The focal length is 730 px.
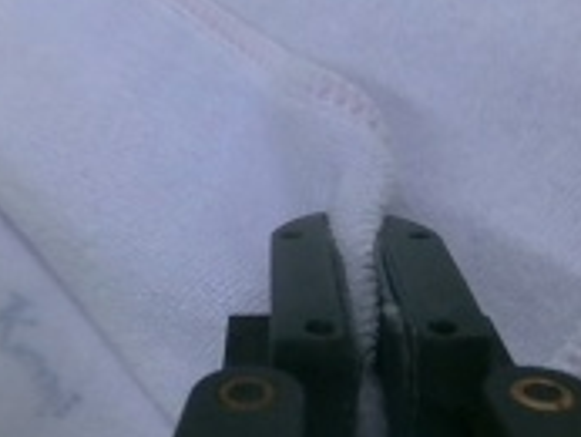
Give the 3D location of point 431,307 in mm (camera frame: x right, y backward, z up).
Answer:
(15, -80, -10)

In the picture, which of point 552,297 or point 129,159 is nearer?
point 552,297

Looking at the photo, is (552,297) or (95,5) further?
(95,5)

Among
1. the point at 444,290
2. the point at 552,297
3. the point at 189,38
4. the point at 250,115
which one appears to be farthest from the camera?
the point at 189,38

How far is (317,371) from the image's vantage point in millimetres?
75

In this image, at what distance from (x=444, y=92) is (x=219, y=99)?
4.5cm

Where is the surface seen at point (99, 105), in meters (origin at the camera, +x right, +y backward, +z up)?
(-0.041, -0.156, 0.024)

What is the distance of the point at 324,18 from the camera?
14.9 centimetres

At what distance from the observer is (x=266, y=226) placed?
12.2cm

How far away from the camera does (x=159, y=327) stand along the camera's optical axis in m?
0.120

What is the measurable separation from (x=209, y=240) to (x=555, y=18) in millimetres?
71

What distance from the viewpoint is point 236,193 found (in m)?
0.130

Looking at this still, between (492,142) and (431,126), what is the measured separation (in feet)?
0.035

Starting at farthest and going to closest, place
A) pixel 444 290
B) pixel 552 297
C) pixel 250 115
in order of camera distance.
pixel 250 115
pixel 552 297
pixel 444 290

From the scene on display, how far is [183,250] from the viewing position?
0.411 feet

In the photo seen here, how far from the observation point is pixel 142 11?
0.547ft

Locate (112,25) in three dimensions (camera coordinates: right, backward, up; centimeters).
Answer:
(-4.1, -16.7, 4.4)

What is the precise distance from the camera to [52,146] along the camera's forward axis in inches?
6.02

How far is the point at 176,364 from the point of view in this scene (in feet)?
0.377

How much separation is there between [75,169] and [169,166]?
0.82 inches

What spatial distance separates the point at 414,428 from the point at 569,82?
70 millimetres

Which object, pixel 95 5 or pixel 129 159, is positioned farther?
pixel 95 5

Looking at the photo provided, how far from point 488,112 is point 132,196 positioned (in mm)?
66
